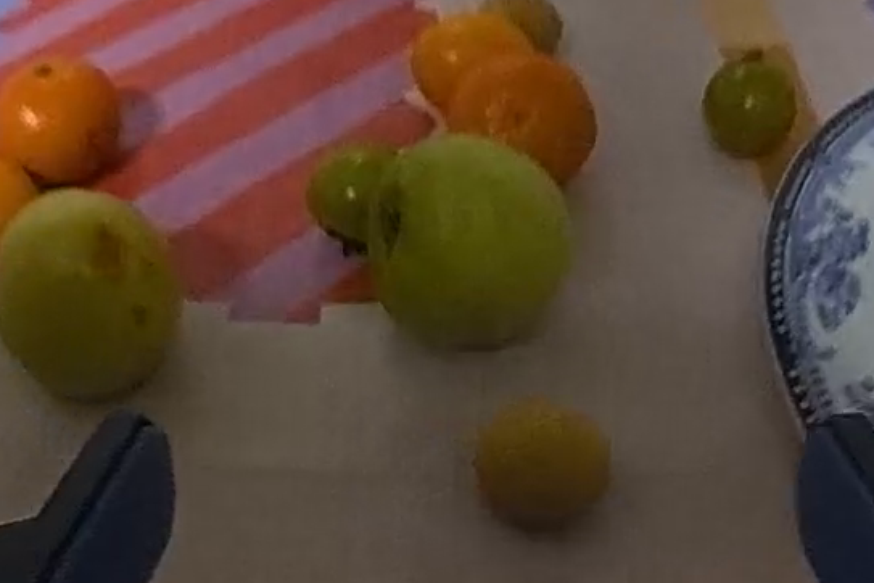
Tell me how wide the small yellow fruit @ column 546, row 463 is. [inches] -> 1.1
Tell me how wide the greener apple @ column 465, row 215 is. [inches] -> 1.8
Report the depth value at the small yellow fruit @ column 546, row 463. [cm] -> 19.5
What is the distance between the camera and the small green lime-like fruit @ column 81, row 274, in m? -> 0.207
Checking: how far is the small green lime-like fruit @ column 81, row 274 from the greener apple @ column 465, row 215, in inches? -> 3.4
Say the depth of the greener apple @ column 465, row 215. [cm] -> 21.7
